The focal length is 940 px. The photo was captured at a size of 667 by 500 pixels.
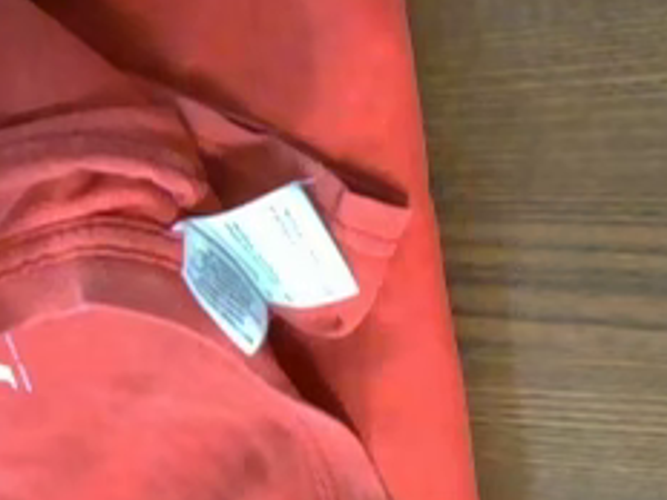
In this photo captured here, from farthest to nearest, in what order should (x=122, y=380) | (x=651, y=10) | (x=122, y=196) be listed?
(x=122, y=380), (x=122, y=196), (x=651, y=10)

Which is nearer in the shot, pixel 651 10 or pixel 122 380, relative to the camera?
pixel 651 10

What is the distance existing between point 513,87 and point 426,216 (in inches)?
1.67

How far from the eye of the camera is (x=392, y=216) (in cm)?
24.8

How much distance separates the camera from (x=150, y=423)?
288 millimetres

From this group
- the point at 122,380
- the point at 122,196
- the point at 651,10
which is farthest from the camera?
the point at 122,380

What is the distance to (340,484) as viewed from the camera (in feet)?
0.89

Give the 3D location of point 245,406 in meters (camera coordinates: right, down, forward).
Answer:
(-0.023, 0.044, 0.273)

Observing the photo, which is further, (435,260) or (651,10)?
(435,260)

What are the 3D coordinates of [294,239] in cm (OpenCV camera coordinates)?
(-0.9, -0.3, 24.5)

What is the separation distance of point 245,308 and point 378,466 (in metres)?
0.06

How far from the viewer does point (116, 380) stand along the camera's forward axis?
0.29 metres

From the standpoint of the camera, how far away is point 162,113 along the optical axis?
0.27m

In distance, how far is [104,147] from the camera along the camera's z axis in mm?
253

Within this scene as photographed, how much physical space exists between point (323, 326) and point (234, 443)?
50 millimetres

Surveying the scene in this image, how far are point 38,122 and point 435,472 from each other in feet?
0.47

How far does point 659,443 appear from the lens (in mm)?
244

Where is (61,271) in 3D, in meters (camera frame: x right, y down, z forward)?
(-0.068, 0.006, 0.259)

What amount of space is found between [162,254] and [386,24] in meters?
0.08

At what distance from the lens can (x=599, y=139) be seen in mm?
235

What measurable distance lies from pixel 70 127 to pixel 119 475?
0.11m

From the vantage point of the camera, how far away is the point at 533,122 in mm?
244
